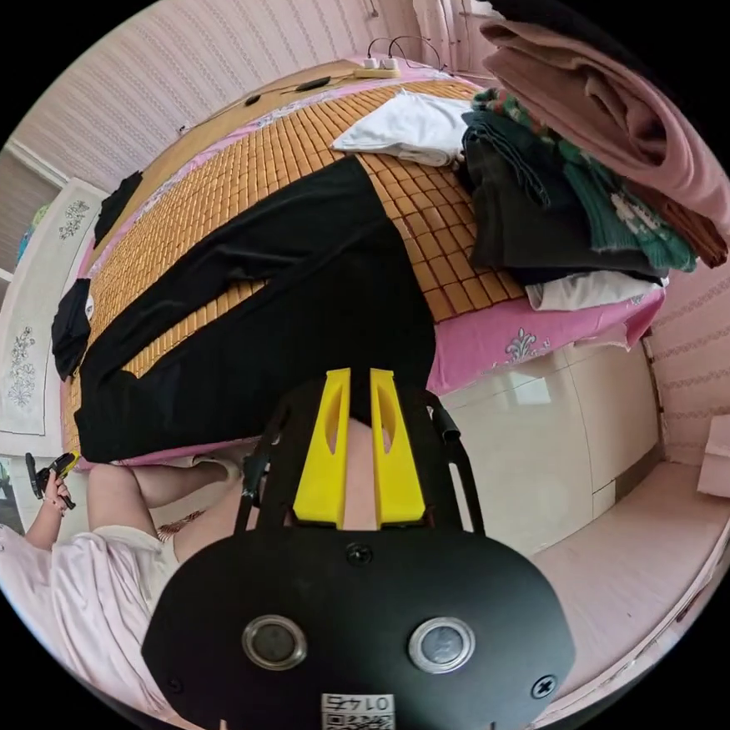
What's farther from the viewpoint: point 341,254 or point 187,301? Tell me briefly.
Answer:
Point 187,301.
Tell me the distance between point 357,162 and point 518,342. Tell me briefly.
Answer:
Just about 408 millimeters.
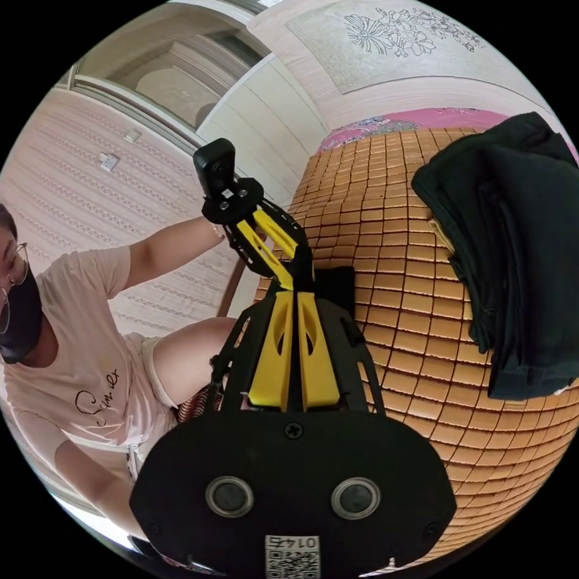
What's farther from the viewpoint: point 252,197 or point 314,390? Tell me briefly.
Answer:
Point 252,197.
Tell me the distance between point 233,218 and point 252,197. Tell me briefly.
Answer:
Just about 35 millimeters.
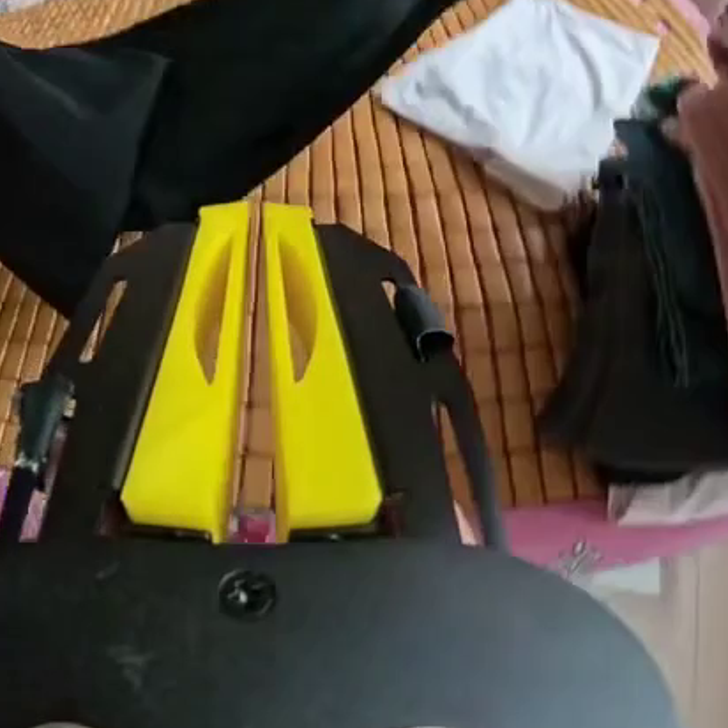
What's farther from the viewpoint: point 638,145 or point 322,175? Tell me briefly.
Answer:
Point 322,175.
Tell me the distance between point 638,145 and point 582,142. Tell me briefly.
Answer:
Just about 137 millimeters.
